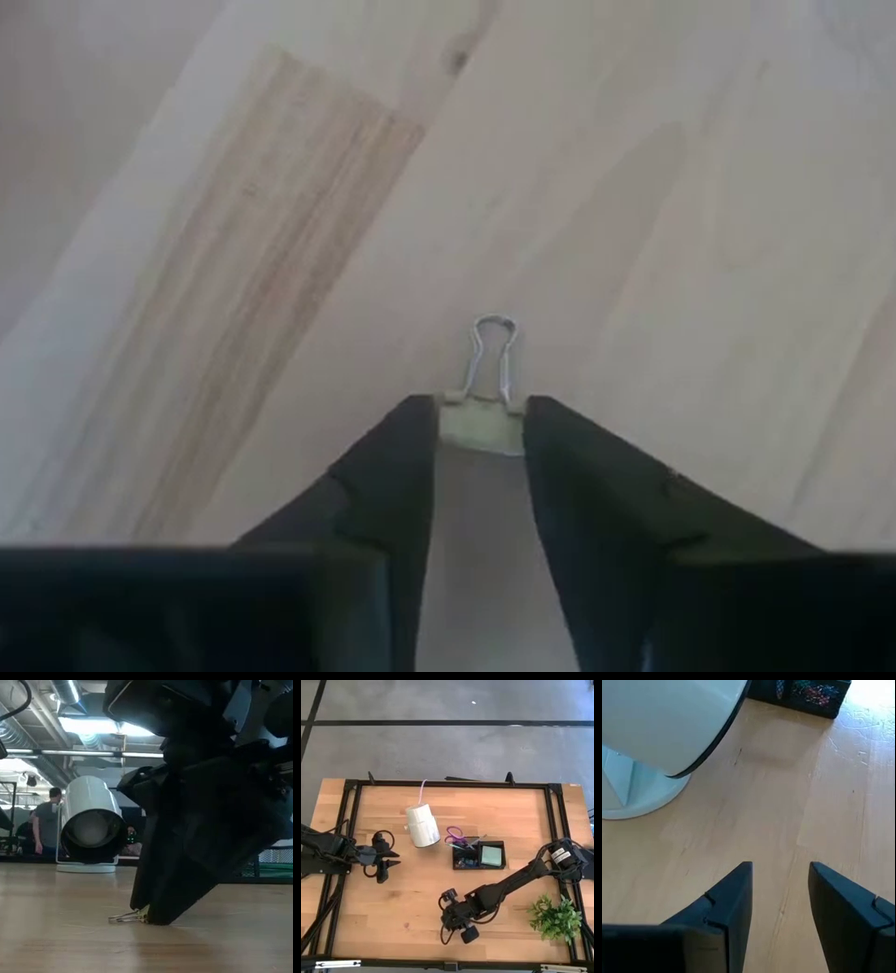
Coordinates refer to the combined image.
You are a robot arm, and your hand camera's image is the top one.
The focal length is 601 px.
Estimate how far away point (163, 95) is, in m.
0.104
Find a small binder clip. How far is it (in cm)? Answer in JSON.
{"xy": [475, 427], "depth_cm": 9.7}
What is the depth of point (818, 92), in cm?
11.6
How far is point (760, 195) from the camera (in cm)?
11.2
